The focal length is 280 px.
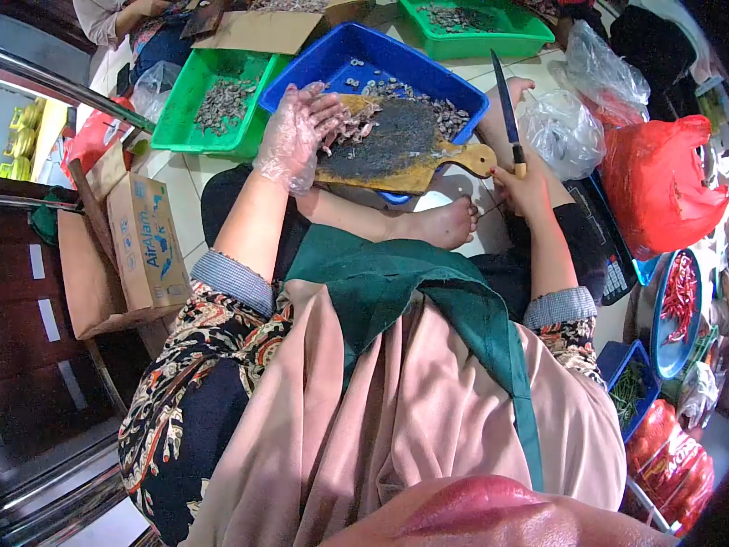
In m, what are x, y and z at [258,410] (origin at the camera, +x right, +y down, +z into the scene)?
(-0.054, 0.072, 0.127)

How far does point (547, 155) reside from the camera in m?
0.439

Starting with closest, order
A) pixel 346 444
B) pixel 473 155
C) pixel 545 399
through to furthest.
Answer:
pixel 346 444
pixel 545 399
pixel 473 155

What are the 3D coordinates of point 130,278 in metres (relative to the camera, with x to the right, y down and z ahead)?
(-0.543, 0.013, 0.489)

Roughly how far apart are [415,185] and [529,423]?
1.246 feet

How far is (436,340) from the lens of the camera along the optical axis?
0.696ft

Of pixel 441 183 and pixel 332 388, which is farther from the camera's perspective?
pixel 441 183

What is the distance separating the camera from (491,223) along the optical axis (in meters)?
0.566

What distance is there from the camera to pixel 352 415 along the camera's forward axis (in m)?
0.147

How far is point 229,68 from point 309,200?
568 millimetres

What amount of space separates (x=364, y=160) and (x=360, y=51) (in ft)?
1.309

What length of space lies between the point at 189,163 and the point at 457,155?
66.6 cm

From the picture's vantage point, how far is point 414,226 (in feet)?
1.693

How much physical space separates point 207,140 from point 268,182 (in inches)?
18.82

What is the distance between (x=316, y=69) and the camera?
0.560 meters

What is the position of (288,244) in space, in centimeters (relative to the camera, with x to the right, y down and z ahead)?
(-12.3, -4.8, 44.5)

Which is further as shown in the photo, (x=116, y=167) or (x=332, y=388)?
(x=116, y=167)

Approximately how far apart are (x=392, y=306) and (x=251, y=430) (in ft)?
0.437

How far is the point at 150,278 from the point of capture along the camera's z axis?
48.8 centimetres

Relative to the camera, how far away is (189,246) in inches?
25.53

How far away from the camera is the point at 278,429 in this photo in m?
0.121

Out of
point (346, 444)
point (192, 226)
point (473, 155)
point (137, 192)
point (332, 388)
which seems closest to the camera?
point (346, 444)
